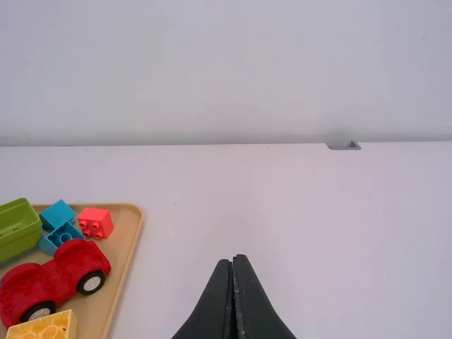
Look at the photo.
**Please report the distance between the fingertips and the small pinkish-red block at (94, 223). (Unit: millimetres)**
288 mm

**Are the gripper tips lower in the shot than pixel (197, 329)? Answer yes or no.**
no

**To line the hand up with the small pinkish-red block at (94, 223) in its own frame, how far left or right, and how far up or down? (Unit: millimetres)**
left 165 mm; down 128 mm

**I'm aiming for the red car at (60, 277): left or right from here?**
left

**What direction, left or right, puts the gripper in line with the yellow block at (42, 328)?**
left

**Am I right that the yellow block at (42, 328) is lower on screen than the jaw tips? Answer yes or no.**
yes

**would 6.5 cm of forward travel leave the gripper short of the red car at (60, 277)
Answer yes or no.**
yes

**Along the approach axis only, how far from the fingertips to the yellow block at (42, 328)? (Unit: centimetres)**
8.2 cm

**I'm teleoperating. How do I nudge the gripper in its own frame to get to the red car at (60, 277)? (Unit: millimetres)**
left 170 mm; down 140 mm; forward 127 mm

